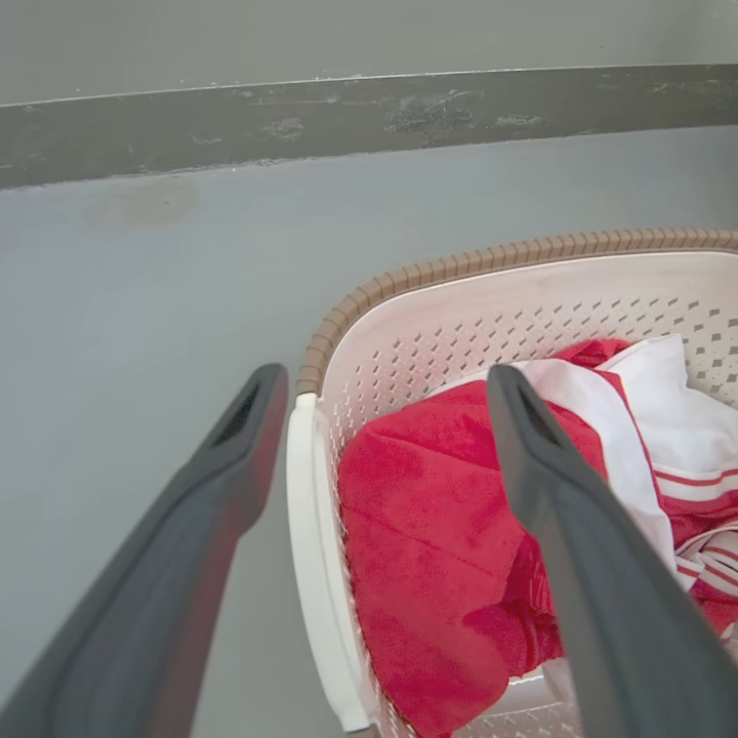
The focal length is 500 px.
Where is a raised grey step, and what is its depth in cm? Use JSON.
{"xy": [330, 114], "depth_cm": 43.6}
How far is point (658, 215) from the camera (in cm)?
46.6
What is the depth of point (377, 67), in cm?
42.5
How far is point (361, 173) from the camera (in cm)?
46.6
